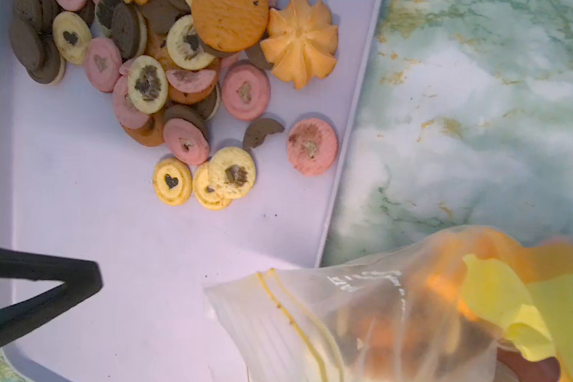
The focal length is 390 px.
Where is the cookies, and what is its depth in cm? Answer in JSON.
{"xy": [180, 41], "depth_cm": 22.7}
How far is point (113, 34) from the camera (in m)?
0.251
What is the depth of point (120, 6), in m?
0.242
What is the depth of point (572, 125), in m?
0.193
